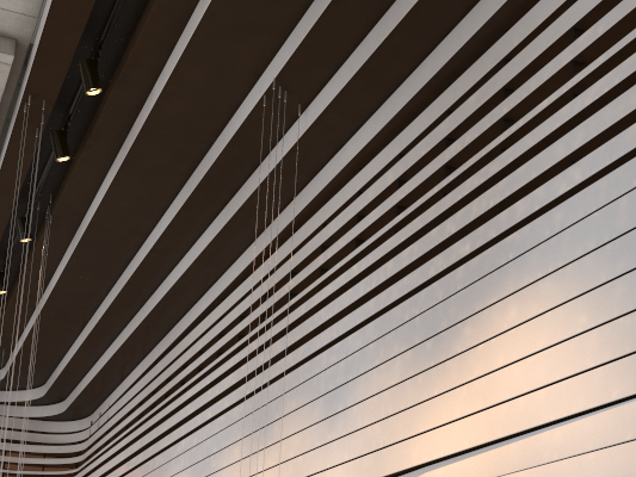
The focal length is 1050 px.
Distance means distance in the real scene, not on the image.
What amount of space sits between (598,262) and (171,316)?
7097 millimetres

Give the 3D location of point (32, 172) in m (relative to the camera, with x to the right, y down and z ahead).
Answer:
(-2.62, -0.61, 9.79)

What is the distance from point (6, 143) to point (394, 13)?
4.05 m

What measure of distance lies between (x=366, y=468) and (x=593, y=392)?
2105mm

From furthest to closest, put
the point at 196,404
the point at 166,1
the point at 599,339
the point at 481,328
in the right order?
the point at 196,404 > the point at 166,1 > the point at 481,328 > the point at 599,339

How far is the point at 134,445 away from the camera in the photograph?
38.8 ft

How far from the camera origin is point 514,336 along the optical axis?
5.21 meters

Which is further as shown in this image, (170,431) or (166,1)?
(170,431)

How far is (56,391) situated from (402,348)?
9.84m

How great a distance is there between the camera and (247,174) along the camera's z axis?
8.62 metres

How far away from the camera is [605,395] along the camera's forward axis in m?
4.48

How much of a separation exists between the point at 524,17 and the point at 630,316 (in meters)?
2.12

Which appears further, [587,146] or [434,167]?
[434,167]

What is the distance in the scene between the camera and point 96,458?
45.9ft

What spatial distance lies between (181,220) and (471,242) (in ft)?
13.7

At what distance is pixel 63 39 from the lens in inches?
301

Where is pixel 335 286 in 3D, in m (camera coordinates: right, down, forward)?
(0.12, 0.34, 7.37)

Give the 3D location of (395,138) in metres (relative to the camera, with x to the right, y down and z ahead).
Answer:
(0.50, -0.63, 7.19)

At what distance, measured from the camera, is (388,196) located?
23.8 feet

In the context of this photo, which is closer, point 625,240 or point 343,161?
point 625,240

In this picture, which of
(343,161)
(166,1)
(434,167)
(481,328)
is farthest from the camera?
(343,161)

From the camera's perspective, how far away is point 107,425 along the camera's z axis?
13936mm

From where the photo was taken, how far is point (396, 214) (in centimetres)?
694
